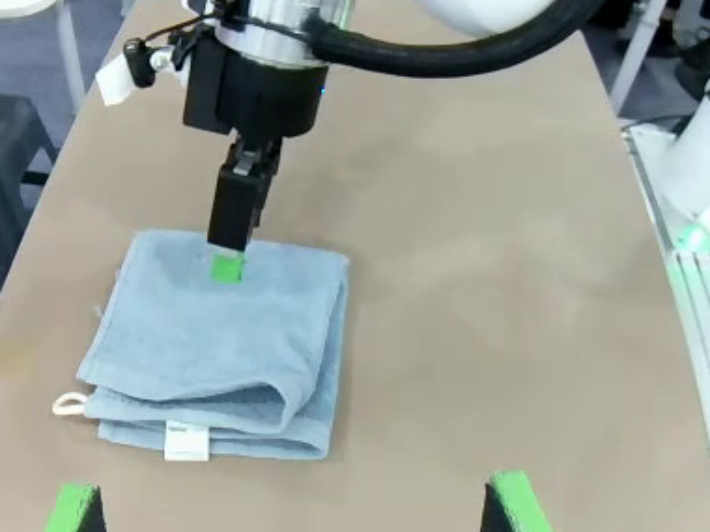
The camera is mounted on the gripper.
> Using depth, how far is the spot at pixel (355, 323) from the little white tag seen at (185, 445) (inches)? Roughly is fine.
7 inches.
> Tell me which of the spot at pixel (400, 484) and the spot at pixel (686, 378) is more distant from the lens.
The spot at pixel (686, 378).
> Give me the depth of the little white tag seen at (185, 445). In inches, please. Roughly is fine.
18 inches.
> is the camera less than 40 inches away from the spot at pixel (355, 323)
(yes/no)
Yes.
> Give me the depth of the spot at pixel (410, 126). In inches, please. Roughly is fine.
27 inches.
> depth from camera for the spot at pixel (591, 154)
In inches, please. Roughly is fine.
28 inches.
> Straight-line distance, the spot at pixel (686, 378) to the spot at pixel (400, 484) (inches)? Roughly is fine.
11 inches.
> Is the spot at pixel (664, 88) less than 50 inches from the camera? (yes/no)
No.
